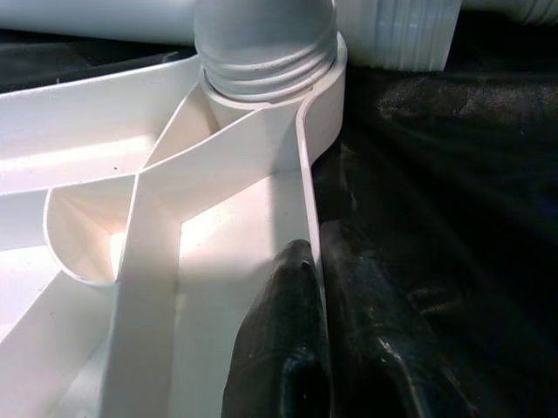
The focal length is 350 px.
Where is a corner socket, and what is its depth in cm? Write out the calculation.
Position in the image: (266, 83)
Edge pixels: (197, 51), (336, 51)
Span in the image = 336 - 197 = 139 px
Physical span: about 5.1 cm
Depth = focal length * physical span / span in the image = 350 * 5.1 / 139 = 12.8 cm
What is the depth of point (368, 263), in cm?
7.2
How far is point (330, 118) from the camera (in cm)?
13.9
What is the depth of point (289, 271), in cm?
7.3
